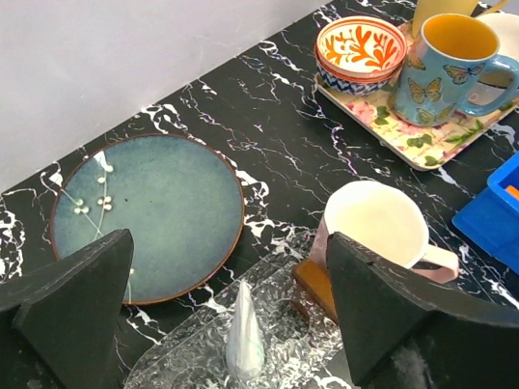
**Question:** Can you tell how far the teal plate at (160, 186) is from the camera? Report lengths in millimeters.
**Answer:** around 451 mm

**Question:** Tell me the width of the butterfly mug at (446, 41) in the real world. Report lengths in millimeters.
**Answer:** around 133 mm

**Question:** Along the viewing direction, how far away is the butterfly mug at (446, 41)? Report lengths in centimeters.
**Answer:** around 46.4 cm

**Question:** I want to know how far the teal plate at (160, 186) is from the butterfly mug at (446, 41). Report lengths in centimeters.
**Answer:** around 39.6 cm

